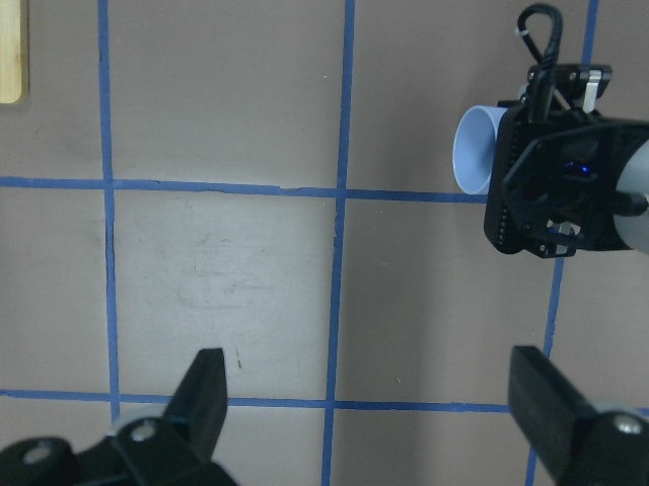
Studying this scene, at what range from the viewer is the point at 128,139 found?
47.1 centimetres

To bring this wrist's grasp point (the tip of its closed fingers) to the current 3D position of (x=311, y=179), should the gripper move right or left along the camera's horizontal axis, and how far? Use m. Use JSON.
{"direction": "left", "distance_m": 0.033}

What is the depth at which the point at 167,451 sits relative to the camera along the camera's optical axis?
3.64 inches

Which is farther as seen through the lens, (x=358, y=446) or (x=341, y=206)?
(x=358, y=446)

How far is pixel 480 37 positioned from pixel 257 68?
0.219m

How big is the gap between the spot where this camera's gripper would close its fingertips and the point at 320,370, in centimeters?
37.5

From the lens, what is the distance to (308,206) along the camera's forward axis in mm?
487

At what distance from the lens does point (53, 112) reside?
465mm

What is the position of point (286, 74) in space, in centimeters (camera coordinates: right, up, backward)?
(-4.5, 16.3, -46.3)

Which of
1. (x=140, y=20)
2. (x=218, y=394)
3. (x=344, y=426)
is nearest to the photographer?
(x=218, y=394)

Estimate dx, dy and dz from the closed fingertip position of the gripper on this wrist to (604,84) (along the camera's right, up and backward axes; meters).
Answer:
(0.175, 0.146, -0.164)

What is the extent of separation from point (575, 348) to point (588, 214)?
1.021 ft

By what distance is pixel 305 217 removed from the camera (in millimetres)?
489

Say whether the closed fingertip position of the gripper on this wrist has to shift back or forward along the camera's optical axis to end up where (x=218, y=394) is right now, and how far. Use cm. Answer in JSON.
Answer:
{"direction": "back", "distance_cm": 2.3}

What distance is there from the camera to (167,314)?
19.83 inches

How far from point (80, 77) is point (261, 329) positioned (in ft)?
1.014

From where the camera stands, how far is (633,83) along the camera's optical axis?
0.473 m

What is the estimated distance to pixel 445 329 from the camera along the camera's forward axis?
20.25 inches

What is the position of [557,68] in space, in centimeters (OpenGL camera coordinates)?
(14.9, 11.5, -31.3)

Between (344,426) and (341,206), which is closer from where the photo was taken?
(341,206)

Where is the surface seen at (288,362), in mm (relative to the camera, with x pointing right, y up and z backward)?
(-48, -133, -517)

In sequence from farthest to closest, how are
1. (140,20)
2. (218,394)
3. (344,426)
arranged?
(344,426), (140,20), (218,394)

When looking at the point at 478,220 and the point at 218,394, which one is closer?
the point at 218,394

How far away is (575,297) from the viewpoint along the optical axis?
511mm

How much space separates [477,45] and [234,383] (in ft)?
1.415

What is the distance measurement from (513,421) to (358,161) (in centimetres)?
34.2

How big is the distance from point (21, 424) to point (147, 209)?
286mm
